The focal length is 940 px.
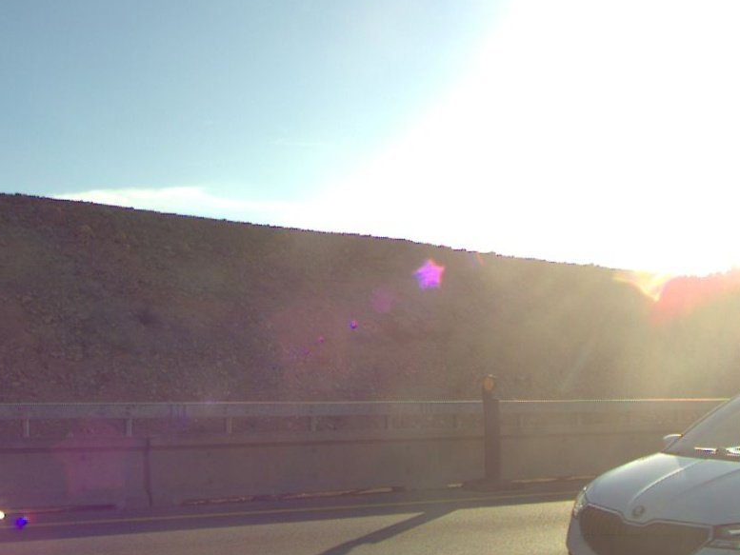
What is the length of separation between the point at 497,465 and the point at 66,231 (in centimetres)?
1083

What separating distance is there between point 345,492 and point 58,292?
8.43 meters

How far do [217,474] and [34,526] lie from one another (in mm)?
2951

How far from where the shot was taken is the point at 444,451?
13.1 metres

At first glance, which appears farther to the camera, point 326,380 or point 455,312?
point 455,312

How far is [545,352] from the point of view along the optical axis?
24.2 metres

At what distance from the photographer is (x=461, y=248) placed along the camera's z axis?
2912 cm

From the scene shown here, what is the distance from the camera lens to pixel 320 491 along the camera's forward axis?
1146cm

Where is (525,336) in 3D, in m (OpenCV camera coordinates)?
(3.90, 1.48, 24.62)

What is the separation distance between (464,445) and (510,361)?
9.47 m

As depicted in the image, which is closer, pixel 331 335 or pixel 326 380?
pixel 326 380

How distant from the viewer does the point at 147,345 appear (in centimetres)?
1682

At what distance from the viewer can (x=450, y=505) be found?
10426 millimetres

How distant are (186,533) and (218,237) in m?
15.1

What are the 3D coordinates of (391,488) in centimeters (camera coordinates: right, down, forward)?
(27, 259, 1188)

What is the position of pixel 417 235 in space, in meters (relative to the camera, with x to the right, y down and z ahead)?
(1.35, -1.17, 28.71)

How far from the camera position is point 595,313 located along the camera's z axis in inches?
1119

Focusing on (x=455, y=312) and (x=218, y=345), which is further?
(x=455, y=312)

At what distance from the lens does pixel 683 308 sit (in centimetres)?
3215

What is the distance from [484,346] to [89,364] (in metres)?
10.4

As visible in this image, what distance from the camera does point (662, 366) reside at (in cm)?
2648

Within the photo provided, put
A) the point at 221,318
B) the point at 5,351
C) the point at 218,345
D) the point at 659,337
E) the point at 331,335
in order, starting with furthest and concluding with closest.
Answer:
the point at 659,337, the point at 331,335, the point at 221,318, the point at 218,345, the point at 5,351

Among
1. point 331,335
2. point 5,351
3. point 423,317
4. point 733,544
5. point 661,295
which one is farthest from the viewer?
point 661,295
